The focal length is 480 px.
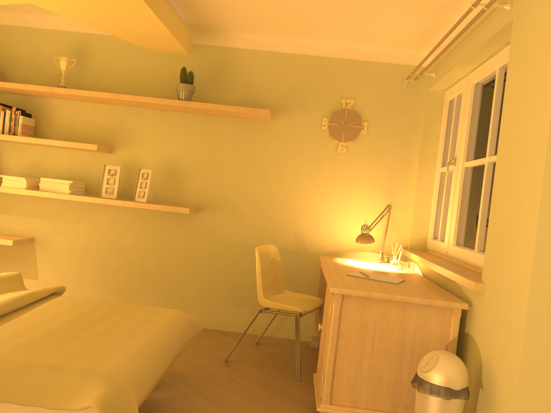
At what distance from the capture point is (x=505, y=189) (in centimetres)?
213

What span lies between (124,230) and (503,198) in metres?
2.90

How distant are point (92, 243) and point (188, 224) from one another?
82 centimetres

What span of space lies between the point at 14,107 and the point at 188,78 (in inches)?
54.6

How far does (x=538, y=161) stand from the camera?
1863 millimetres

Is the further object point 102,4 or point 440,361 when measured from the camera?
point 102,4

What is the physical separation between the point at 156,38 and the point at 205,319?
2195 mm

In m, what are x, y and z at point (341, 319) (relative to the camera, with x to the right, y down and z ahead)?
(0.33, 0.57, 2.40)

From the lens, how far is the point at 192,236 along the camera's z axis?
3899 mm

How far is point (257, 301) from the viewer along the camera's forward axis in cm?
388

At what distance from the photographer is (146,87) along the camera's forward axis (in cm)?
390

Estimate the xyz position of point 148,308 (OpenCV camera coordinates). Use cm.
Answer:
(-72, 58, 270)

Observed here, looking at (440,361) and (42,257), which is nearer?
(440,361)

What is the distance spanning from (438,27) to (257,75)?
141 centimetres

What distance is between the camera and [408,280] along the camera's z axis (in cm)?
288

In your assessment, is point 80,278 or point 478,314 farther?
point 80,278

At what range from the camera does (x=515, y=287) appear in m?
1.94

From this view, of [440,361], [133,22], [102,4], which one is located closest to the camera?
[440,361]

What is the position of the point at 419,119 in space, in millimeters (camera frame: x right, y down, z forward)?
(1147, -692, 3802)

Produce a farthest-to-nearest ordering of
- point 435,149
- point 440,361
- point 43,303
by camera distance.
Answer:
1. point 435,149
2. point 43,303
3. point 440,361

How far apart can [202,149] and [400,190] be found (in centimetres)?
163

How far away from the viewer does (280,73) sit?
3849 millimetres

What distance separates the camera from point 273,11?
3.28m
